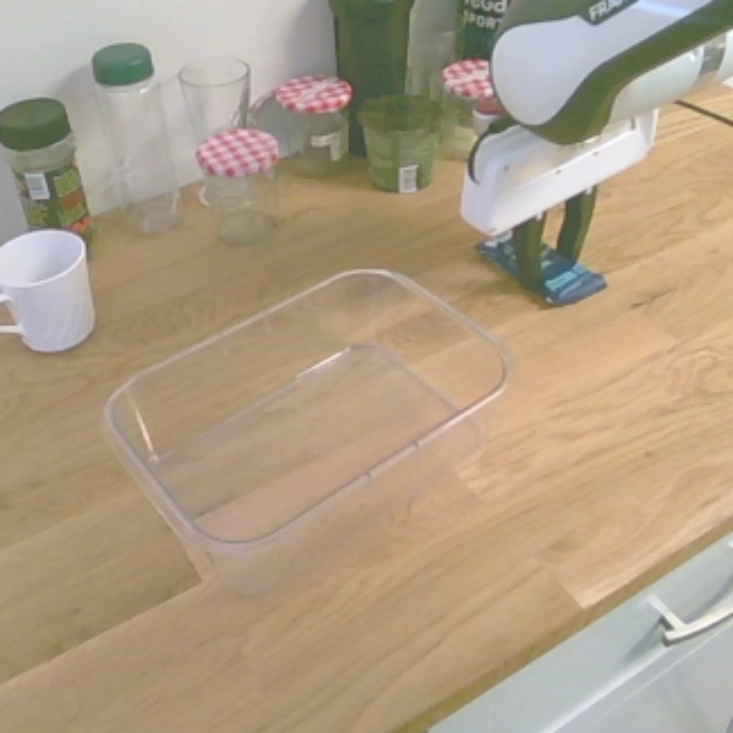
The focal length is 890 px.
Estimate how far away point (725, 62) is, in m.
0.57
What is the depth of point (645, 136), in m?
0.77
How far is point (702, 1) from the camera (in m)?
0.45
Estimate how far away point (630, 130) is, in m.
0.76
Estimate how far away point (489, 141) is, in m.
0.68
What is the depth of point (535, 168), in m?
0.71
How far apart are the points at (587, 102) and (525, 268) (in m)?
0.28
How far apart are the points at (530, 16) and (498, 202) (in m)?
0.19
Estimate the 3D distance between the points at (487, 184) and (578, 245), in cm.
17.0
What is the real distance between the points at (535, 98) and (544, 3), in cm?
5.6
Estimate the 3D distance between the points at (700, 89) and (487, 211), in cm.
18.1
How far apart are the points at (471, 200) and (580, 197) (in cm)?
13.4
